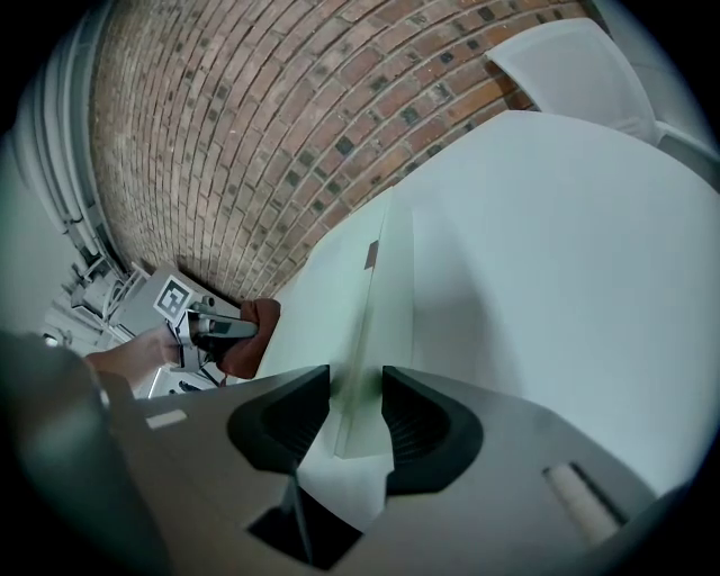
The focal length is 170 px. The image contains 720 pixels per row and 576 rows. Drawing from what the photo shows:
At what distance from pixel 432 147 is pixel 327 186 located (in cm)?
31.6

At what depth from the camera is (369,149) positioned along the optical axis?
1.238ft

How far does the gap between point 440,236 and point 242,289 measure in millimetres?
1153

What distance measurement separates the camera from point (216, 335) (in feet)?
0.75

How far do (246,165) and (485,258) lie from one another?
2.189ft

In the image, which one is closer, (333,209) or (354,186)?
(354,186)

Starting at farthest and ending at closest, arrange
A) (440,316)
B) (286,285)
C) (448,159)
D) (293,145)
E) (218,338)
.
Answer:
1. (286,285)
2. (293,145)
3. (448,159)
4. (218,338)
5. (440,316)

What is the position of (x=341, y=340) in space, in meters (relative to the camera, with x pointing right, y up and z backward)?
(-0.012, -0.041, -0.124)

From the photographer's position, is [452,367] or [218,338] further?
[218,338]

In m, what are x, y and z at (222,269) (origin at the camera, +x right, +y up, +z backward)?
(-0.800, 0.098, -0.842)

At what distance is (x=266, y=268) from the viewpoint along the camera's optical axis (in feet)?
2.59

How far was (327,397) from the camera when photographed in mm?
100

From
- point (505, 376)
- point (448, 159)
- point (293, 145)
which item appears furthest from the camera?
point (293, 145)

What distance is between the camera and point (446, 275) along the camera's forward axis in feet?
0.54

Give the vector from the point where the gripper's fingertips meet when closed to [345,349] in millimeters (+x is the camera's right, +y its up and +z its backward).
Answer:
(-2, 8, -10)

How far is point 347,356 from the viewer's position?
0.370 ft

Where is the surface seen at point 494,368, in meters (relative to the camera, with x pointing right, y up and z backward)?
(0.092, -0.056, -0.089)

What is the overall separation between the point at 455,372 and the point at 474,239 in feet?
0.44

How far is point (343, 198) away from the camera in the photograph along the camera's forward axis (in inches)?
19.50

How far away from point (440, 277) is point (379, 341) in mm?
101

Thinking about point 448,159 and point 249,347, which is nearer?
point 249,347

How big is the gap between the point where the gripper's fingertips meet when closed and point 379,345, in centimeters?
2.7

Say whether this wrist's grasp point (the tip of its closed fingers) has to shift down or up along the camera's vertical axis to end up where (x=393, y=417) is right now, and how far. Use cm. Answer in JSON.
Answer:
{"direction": "down", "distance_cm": 2.6}

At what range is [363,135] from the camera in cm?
35.2

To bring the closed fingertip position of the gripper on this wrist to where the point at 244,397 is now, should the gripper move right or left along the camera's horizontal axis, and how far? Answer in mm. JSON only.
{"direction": "left", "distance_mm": 37}

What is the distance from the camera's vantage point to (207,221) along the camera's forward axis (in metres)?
0.59

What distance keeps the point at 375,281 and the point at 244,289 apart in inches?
43.82
